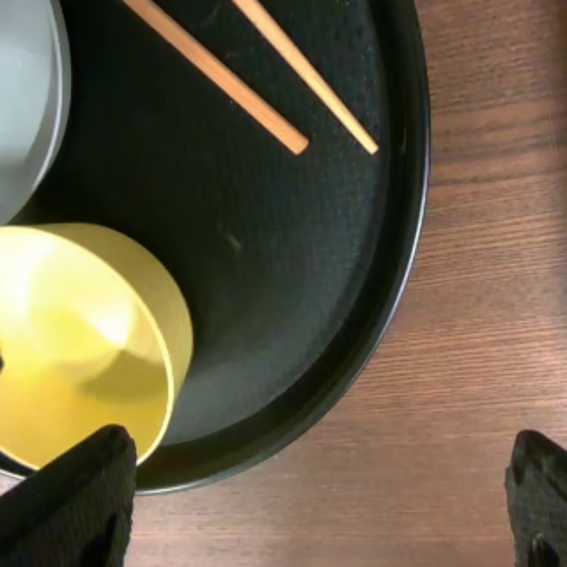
Question: Is the gripper's aim off the black tray at <277, 229> by no more than 5cm? (yes/no)
Answer: Yes.

